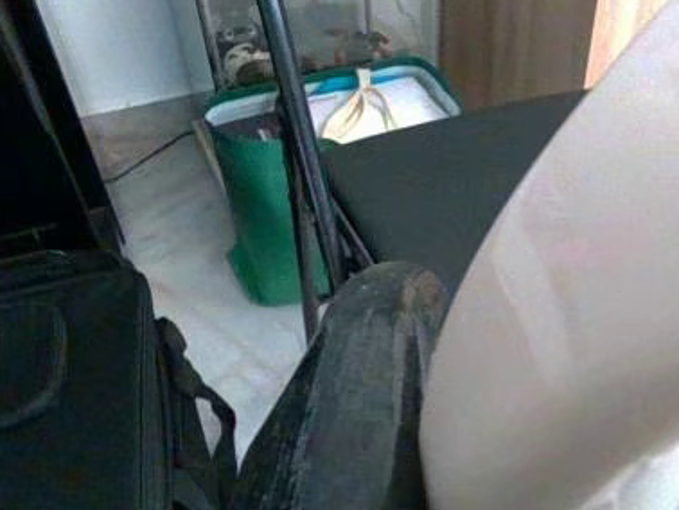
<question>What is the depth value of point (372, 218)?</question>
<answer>64.1cm</answer>
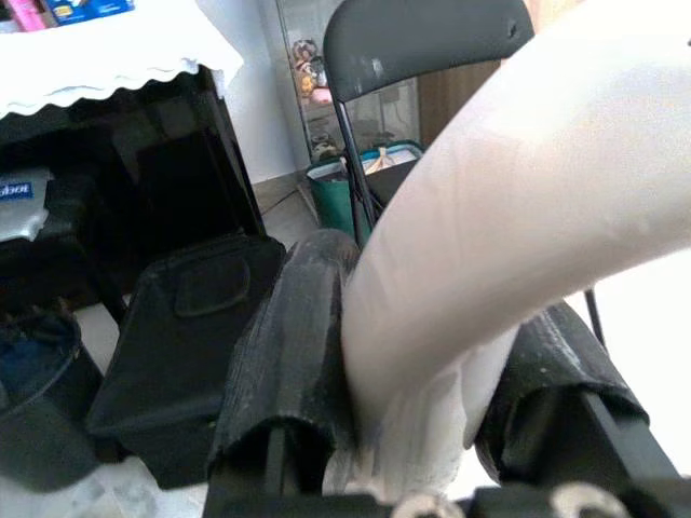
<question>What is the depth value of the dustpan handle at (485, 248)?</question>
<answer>6.3cm</answer>
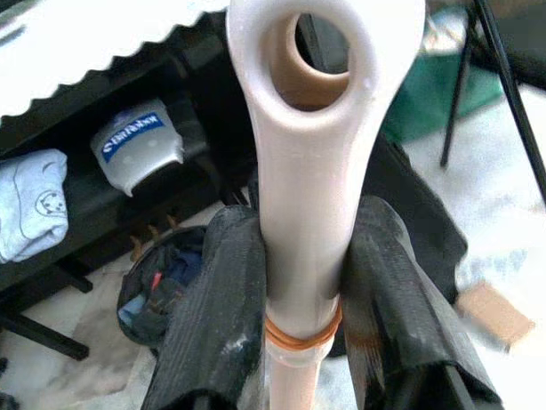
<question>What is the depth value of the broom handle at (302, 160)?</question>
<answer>6.3cm</answer>
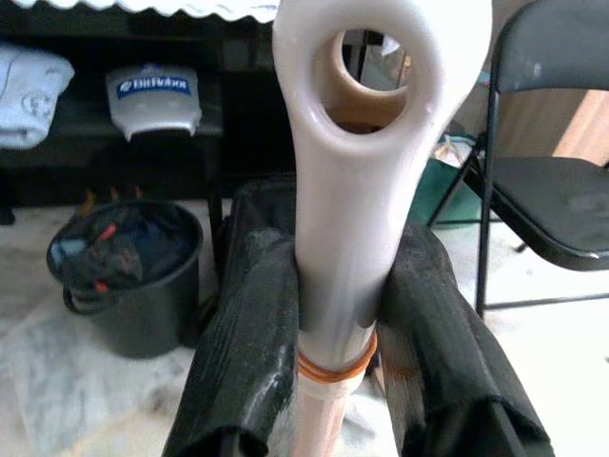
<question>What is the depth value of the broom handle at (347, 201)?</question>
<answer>6.5cm</answer>
